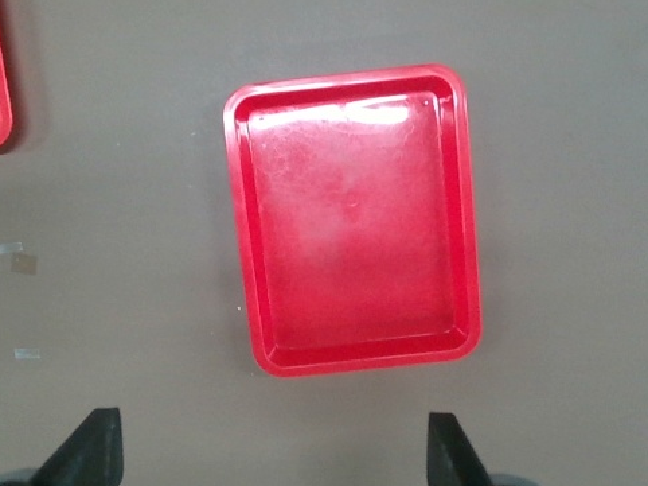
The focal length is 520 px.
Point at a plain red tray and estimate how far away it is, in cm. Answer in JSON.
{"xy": [351, 171], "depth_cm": 59.8}
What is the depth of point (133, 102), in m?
0.593
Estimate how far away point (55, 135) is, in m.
0.598
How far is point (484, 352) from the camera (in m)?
0.627
